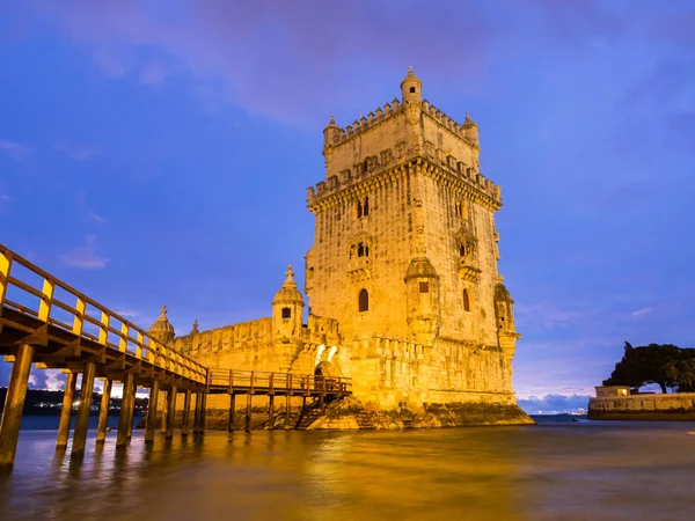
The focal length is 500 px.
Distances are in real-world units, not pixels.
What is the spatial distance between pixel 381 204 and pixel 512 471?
27.3m

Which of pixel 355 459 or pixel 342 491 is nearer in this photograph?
pixel 342 491

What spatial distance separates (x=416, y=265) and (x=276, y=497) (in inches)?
1008

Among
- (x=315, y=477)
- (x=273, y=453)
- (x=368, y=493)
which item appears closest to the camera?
(x=368, y=493)

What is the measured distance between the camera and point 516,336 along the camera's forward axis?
40.0 meters

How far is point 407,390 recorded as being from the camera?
30.3m

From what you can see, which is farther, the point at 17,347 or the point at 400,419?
the point at 400,419

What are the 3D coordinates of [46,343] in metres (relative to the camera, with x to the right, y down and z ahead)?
(-6.57, 1.81, 10.96)

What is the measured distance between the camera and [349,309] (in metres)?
36.8

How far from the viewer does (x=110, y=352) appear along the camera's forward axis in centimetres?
1497

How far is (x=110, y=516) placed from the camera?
6.38 metres

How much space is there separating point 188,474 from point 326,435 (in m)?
13.1

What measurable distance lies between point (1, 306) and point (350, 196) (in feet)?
102

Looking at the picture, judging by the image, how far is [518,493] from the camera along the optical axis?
321 inches

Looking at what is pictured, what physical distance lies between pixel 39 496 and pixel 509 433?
23.3 meters

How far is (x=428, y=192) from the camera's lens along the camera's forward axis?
3544 cm

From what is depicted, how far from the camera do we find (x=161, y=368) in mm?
19359

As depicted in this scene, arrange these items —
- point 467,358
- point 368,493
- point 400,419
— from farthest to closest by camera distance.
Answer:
1. point 467,358
2. point 400,419
3. point 368,493

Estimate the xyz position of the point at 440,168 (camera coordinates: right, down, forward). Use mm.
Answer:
(6769, -6685, 36375)

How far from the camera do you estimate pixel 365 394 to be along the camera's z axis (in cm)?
2923

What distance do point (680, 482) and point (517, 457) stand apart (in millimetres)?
4806

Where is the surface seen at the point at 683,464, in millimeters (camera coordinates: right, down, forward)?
(8284, 5033, 12336)

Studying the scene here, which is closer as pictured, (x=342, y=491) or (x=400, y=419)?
(x=342, y=491)
